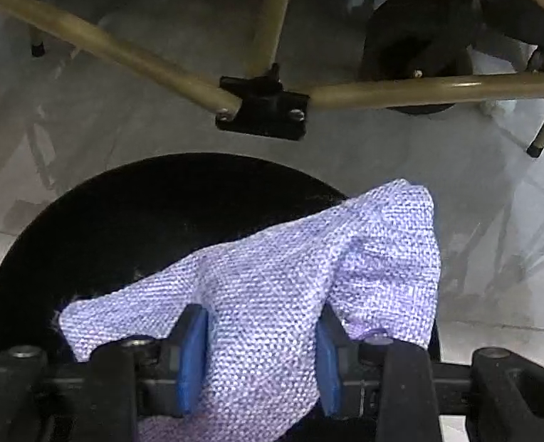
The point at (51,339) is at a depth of 28.3 cm.
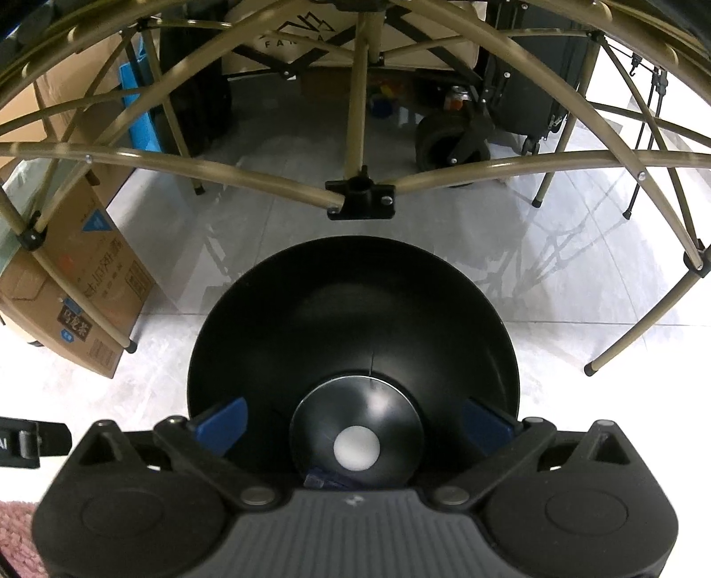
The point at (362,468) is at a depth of 39.8 cm.
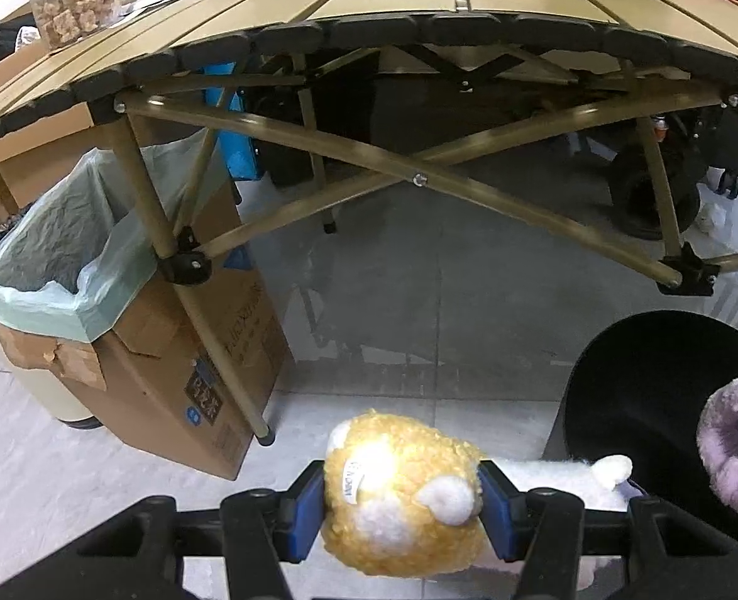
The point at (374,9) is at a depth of 14.6 cm.
